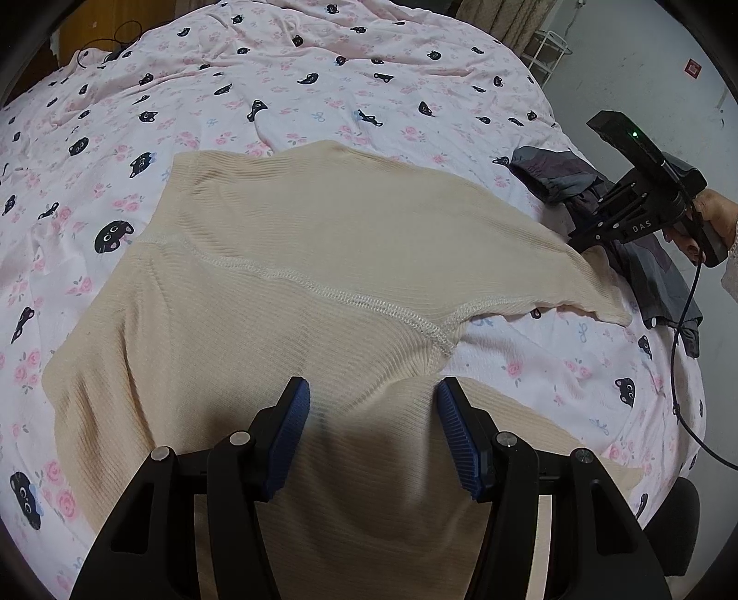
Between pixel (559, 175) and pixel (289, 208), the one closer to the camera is pixel (289, 208).
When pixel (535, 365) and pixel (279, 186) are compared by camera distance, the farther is pixel (279, 186).
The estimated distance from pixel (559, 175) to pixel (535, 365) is 0.283 m.
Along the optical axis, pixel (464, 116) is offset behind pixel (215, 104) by 0.103 m.
